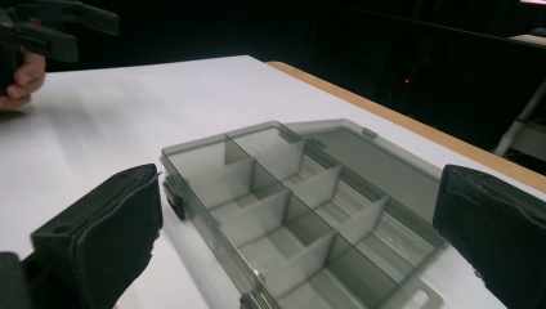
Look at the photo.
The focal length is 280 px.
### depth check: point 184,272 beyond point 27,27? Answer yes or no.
no

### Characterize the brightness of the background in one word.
Dark

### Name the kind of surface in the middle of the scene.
A white tabletop

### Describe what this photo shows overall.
An open, translucent grey plastic organizer with empty compartments sits on a white surface, its lid folded back. Dark gripper fingers show at the left and right edges, and part of a hand with another dark device is at the upper left. The background is mostly black.

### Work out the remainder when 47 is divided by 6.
5

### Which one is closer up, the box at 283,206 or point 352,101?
the box at 283,206

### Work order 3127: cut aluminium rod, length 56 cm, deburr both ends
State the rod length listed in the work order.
56 cm

